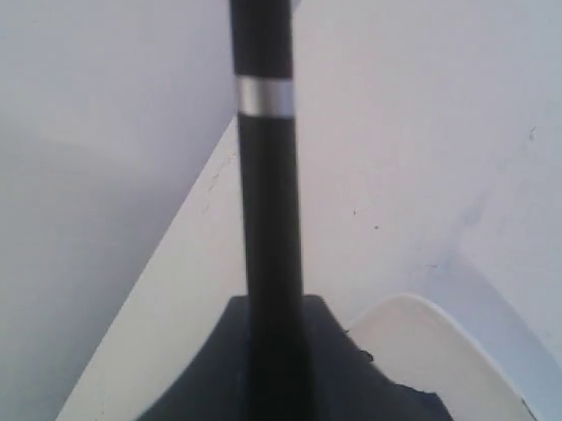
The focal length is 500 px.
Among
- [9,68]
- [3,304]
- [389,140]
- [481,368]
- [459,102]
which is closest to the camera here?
[481,368]

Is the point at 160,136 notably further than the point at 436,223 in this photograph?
Yes

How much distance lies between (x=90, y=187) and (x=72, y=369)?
1.355 ft

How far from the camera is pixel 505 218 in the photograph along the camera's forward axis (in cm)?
27.2

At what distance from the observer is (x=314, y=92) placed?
0.41 meters

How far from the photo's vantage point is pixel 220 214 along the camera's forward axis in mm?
483

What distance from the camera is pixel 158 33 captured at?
488mm

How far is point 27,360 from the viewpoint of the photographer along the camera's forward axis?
0.78m

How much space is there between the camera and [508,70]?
11.12 inches

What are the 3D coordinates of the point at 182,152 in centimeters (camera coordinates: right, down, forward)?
(-12.1, -7.1, 61.1)

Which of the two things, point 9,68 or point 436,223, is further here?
point 9,68

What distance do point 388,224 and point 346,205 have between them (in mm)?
41

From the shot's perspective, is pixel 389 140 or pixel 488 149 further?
pixel 389 140

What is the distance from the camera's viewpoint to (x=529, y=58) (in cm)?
27.4

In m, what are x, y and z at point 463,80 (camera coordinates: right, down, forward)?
(0.109, -0.078, 0.303)

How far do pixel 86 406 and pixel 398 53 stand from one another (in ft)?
1.92

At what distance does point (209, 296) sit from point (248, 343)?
390 millimetres

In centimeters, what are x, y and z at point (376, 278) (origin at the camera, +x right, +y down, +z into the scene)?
(6.2, 4.4, 33.1)

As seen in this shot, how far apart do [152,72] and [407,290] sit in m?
0.35

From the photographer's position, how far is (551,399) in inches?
9.57

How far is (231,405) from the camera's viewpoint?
0.08 m

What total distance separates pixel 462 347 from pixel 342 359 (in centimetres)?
20.8

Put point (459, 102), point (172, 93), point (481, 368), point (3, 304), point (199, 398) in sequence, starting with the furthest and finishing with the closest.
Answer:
point (3, 304)
point (172, 93)
point (459, 102)
point (481, 368)
point (199, 398)
